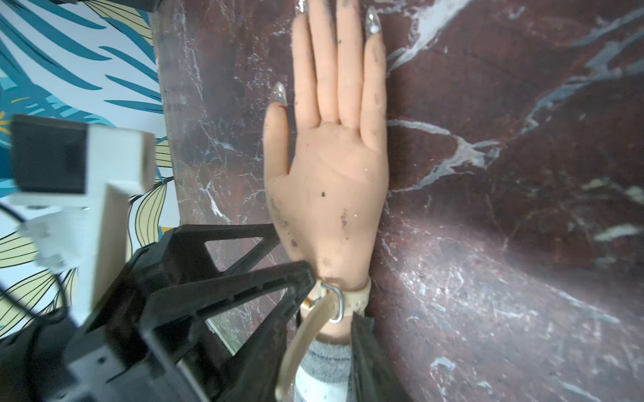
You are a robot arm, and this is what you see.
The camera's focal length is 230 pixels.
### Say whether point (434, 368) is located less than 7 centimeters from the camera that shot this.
No.

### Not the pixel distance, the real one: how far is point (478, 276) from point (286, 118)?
14.7 centimeters.

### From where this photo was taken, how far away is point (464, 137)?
11.1 centimeters.

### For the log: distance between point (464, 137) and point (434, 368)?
13.2 centimeters.

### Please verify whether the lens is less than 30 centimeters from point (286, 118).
Yes.

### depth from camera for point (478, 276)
11.7 centimeters.

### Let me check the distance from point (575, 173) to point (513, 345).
8.1 centimeters.

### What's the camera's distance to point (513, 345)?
11.1 centimeters.

